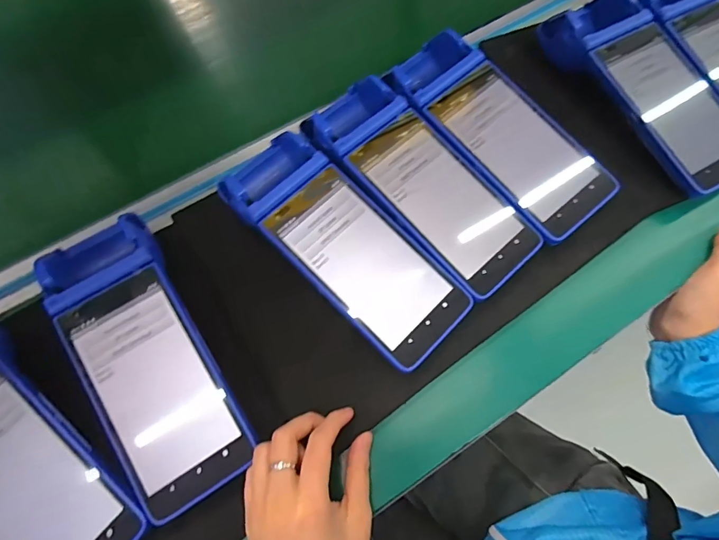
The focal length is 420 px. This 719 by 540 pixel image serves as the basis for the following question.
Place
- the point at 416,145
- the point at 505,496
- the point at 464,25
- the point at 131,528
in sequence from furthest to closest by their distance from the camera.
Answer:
the point at 464,25, the point at 505,496, the point at 416,145, the point at 131,528

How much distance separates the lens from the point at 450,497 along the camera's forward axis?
438 millimetres

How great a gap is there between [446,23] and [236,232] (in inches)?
31.15

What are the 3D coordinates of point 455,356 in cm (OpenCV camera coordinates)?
(7.8, 7.0, 33.7)

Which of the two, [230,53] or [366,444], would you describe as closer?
[366,444]

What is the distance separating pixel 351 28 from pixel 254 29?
23.0 cm

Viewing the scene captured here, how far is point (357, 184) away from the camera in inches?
13.40

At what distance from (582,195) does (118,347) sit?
14.83 inches

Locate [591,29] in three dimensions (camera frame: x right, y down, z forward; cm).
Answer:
(24.2, -25.0, 43.4)

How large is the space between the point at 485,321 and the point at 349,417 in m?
0.139

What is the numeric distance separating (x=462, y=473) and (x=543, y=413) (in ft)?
1.659

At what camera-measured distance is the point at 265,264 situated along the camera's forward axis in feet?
1.177

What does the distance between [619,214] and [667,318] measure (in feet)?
0.320

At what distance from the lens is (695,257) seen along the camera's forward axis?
0.367 metres

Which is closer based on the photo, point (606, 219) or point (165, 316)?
point (165, 316)

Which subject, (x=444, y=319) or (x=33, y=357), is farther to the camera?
(x=33, y=357)

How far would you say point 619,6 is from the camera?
16.12 inches

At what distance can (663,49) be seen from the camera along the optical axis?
37.8cm

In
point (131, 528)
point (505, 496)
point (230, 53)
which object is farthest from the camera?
point (230, 53)

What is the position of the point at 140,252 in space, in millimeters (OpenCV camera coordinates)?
(-166, -13, 315)

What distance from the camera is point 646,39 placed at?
15.08 inches

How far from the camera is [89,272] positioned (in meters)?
0.314

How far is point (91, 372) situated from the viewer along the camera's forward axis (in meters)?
0.293
